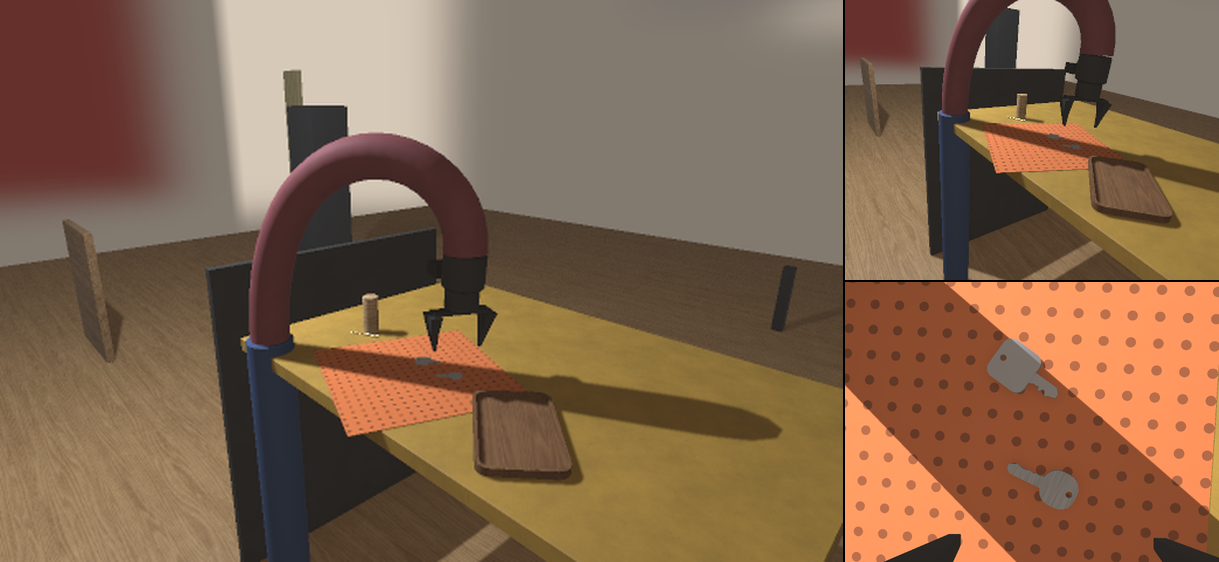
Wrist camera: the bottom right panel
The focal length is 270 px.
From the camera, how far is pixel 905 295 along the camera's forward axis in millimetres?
176

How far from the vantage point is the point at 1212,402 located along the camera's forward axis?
0.531 feet

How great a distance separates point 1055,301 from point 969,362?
6.6cm

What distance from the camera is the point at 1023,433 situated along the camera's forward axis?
170 millimetres

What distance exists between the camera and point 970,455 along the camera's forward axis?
0.172m

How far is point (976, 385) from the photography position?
0.172 metres

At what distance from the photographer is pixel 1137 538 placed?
164 mm

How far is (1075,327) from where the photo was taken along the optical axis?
16.8cm

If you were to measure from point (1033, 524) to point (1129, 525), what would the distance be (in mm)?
58

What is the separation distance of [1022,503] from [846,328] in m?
0.161

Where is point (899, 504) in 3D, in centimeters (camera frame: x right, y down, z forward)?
(-8.4, 5.3, 17.5)

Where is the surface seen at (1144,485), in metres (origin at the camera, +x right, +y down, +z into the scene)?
(0.068, 0.039, 0.164)

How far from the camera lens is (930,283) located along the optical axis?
0.574 ft

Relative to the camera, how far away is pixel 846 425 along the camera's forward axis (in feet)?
0.584

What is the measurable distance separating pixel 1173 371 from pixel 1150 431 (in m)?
0.039

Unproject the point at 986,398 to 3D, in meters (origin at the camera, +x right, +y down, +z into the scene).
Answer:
(-0.028, -0.015, 0.172)
